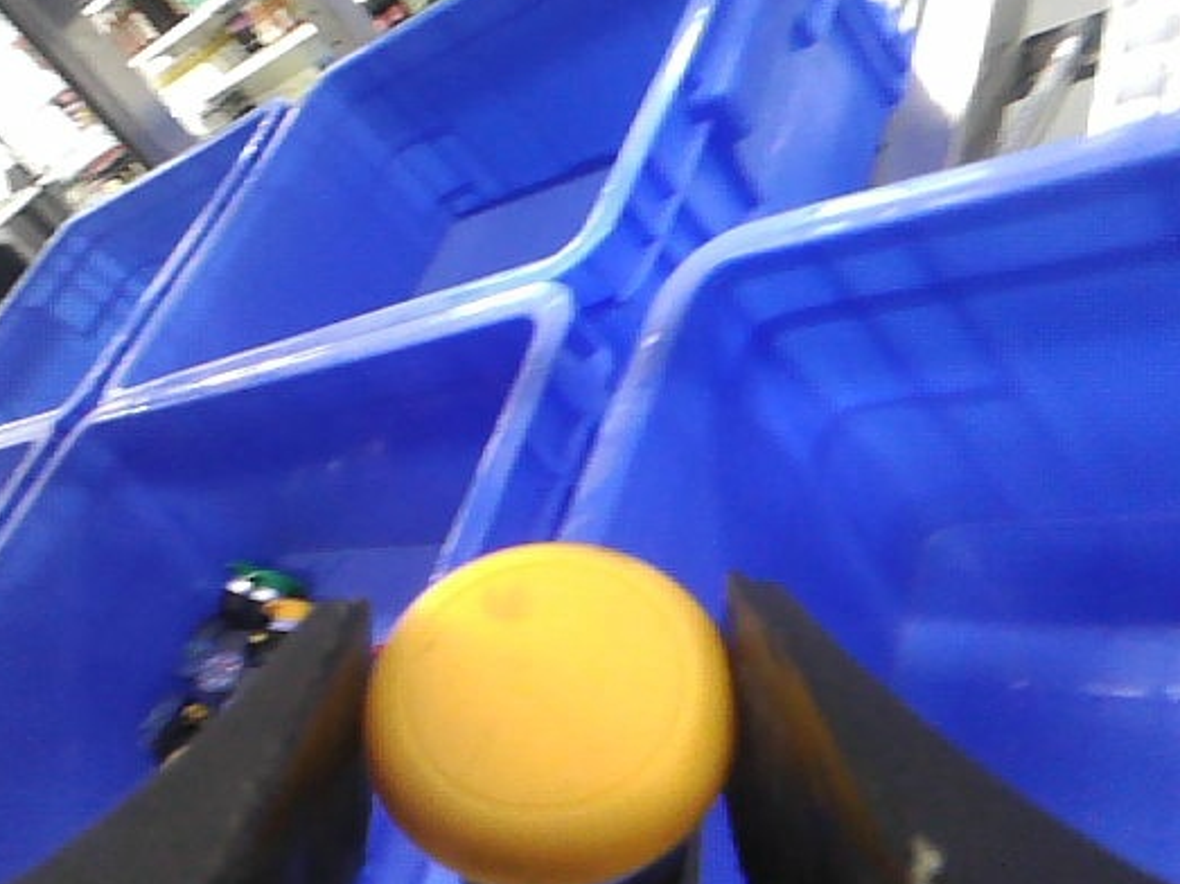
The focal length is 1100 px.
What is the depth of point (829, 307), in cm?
33.7
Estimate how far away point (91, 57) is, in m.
1.184
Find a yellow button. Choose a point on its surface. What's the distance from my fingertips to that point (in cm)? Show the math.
Where the fingertips would meet: at (547, 673), depth ≈ 11.7 cm
Yellow button: at (551, 711), depth ≈ 9.7 cm
Forward = object depth - fingertip depth = 9.7 - 11.7 = -2.0 cm
Right of the fingertips ≈ 0.0 cm
Down from the fingertips ≈ -0.2 cm
Straight-line distance = √(forward² + right² + down²) = √((-2.0)² + 0.0² + (-0.2)²) = 2.0 cm
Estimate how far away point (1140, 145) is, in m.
0.257
